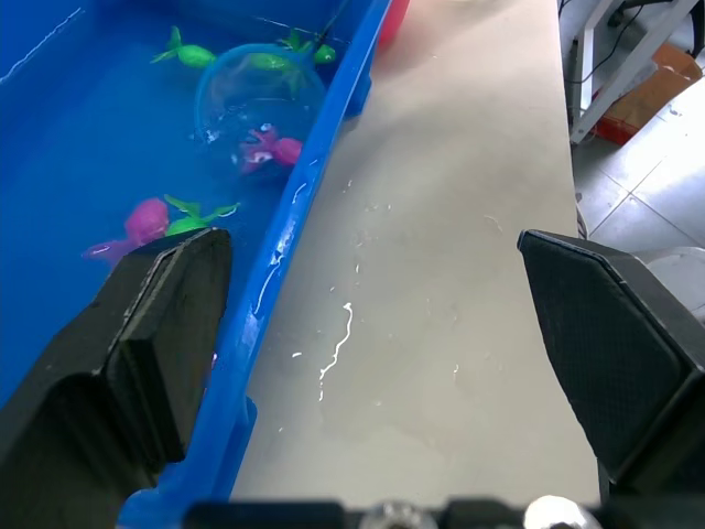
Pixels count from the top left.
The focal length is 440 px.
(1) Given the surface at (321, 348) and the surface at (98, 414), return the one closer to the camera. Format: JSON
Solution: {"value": "surface at (98, 414)"}
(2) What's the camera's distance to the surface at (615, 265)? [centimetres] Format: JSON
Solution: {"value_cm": 7.0}
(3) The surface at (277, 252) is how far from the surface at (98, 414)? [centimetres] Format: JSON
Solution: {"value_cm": 9.4}
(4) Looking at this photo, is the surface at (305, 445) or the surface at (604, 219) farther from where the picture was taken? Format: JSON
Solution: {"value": "surface at (604, 219)"}
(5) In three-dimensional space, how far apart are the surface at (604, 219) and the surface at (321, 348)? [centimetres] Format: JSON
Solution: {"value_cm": 109.0}
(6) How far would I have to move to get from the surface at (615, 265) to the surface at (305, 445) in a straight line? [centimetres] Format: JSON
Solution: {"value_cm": 17.0}
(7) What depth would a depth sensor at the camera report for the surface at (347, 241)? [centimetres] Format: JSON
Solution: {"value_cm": 26.9}
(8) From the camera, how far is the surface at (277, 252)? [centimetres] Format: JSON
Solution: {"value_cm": 14.7}
